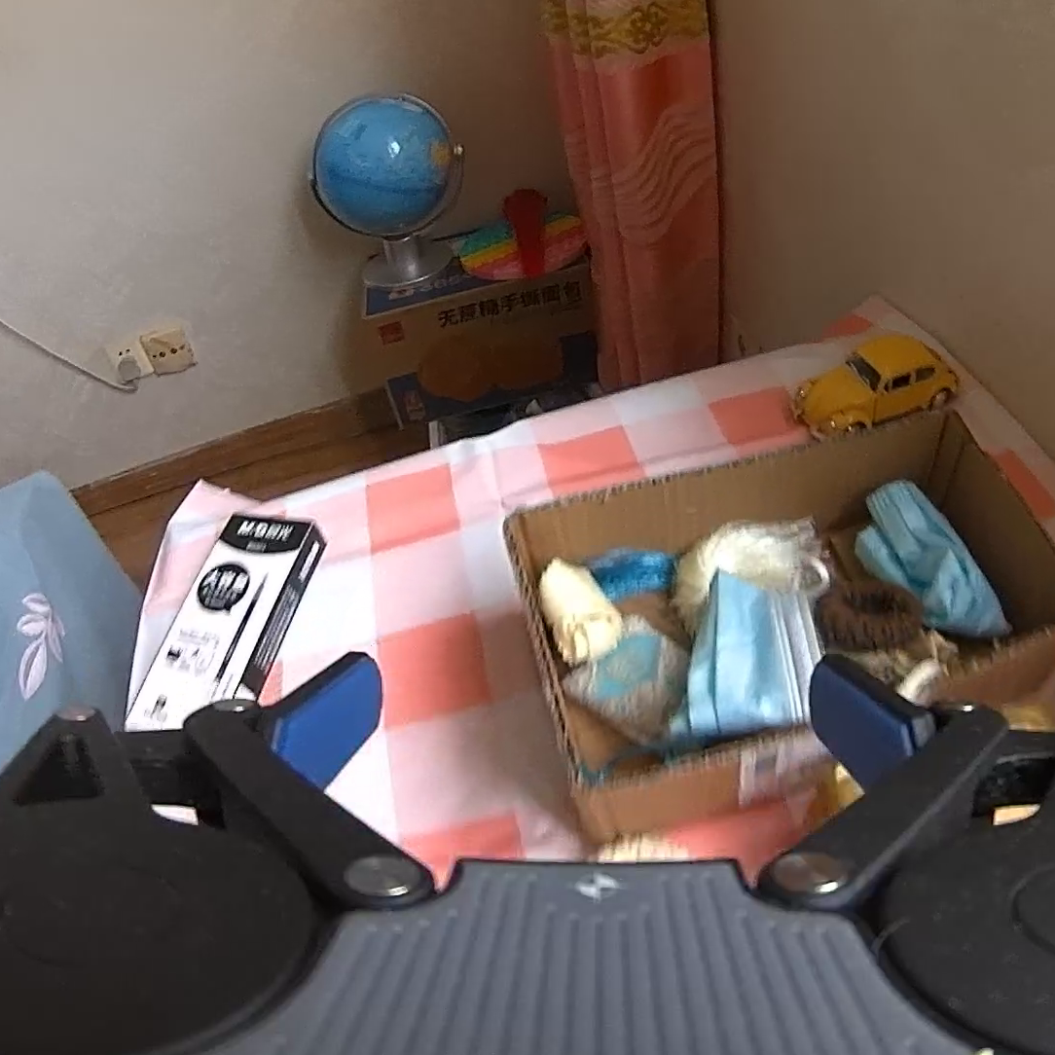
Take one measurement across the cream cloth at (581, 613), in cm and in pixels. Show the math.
Actual size: about 4.7 cm
Edge pixels: (560, 559), (598, 656)
Size in pixels = sqrt((598 - 560)^2 + (656 - 559)^2) = 104 px
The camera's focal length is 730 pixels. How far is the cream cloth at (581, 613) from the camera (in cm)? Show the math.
Distance from the camera = focal length * actual size / size in pixels = 730 * 4.7 / 104 = 33.0 cm
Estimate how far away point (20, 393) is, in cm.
107.0
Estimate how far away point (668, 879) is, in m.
0.060
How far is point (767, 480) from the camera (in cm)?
34.3
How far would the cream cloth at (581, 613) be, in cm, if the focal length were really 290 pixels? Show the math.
Distance from the camera = focal length * actual size / size in pixels = 290 * 4.7 / 104 = 13.1 cm
